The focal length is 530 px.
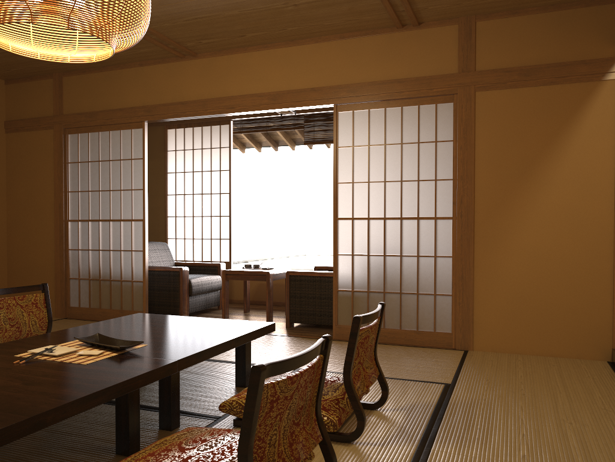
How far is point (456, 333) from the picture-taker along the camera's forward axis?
405 centimetres

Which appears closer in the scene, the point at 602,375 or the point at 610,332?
the point at 602,375

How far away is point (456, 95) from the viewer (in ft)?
13.2

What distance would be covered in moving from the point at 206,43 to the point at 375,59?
1.46 metres

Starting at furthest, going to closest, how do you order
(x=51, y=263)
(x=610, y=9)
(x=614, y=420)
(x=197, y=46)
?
(x=51, y=263) → (x=197, y=46) → (x=610, y=9) → (x=614, y=420)

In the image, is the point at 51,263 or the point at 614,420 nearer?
the point at 614,420

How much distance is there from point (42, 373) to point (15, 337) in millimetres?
1623

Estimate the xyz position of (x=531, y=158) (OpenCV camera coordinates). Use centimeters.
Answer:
(162, -60, 384)

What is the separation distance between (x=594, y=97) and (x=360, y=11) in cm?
175

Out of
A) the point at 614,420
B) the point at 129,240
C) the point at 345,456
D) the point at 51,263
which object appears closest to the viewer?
the point at 345,456

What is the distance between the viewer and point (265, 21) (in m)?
4.09

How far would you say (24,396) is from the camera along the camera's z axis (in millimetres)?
1762

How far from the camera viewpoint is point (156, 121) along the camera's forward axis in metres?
5.06

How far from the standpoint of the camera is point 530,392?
2977 millimetres

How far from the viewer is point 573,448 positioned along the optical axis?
222cm

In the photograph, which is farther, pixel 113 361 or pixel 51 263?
pixel 51 263

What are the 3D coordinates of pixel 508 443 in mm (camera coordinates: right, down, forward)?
(857, 858, 2266)

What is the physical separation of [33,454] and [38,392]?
0.53m

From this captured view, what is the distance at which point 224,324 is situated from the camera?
10.2 ft

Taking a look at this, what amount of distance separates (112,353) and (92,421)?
409 millimetres

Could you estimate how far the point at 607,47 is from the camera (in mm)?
3655

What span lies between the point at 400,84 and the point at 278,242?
360 inches

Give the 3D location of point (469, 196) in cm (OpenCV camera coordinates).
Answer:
(121, -34, 399)
